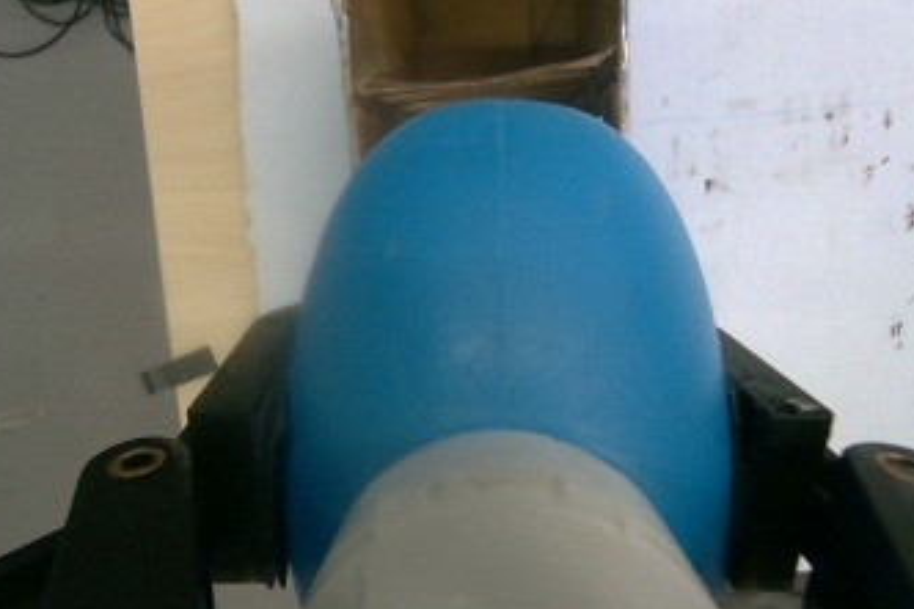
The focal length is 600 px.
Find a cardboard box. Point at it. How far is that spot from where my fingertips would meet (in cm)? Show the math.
Where the fingertips would meet: at (467, 346), depth ≈ 11.4 cm
Cardboard box: at (452, 37), depth ≈ 37.4 cm
Ahead = object depth − fingertip depth = 37.4 − 11.4 = 26.0 cm
Right of the fingertips ≈ 1.3 cm
Down from the fingertips ≈ -17.6 cm
Straight-line distance = √(ahead² + right² + down²) = √(26.0² + 1.3² + (-17.6)²) = 31.4 cm
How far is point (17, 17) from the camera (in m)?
1.11
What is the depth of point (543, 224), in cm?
7.5
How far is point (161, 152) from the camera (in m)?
0.44
